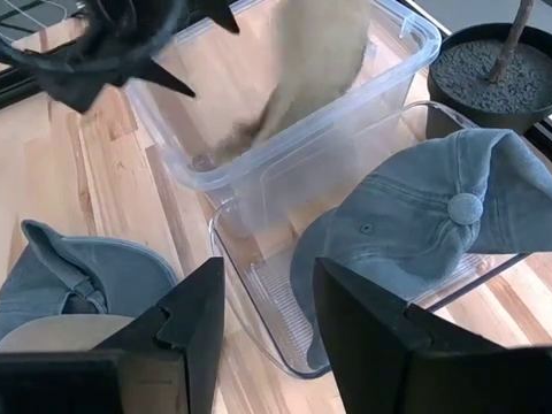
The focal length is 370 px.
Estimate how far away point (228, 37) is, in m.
0.599
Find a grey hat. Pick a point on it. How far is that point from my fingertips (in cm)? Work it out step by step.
Where the fingertips would meet: pixel (274, 271), depth ~ 10.9 cm
Grey hat: pixel (439, 217), depth ~ 21.4 cm
Forward = object depth - fingertip depth = 21.4 - 10.9 = 10.5 cm
Right of the fingertips ~ 10.6 cm
Down from the fingertips ~ -1.3 cm
Distance = sqrt(forward**2 + right**2 + down**2) = sqrt(10.5**2 + 10.6**2 + (-1.3)**2) = 15.0 cm
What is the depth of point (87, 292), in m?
0.400
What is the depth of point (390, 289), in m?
0.213
